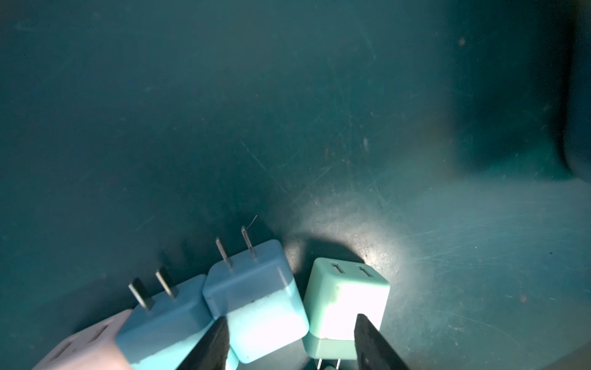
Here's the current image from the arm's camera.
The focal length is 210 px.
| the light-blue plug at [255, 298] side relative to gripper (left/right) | left |
